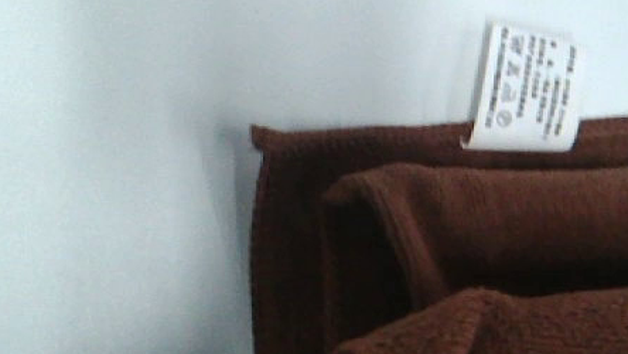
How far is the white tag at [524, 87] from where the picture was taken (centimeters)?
About 18.6 cm.
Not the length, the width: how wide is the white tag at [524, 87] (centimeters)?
It measures about 2.8 cm.
